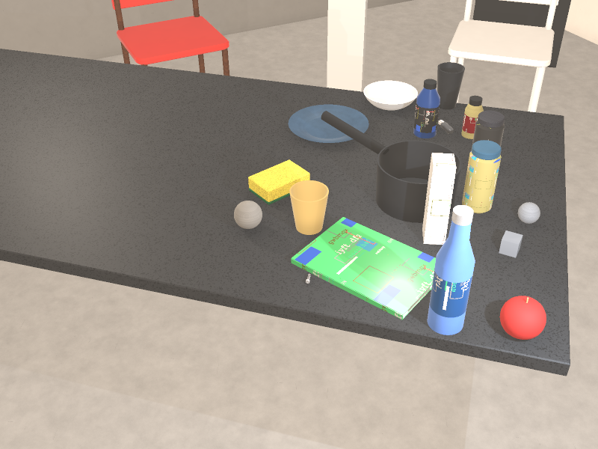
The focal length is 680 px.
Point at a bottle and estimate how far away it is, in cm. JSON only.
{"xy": [472, 116], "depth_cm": 161.1}
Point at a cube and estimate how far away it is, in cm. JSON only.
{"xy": [510, 244], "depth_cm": 127.3}
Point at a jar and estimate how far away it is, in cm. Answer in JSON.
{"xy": [481, 176], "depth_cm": 134.0}
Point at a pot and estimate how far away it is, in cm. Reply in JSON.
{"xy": [402, 167], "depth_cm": 148.5}
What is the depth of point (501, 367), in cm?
214.9
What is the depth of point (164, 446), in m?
1.931
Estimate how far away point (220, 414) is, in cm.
201.8
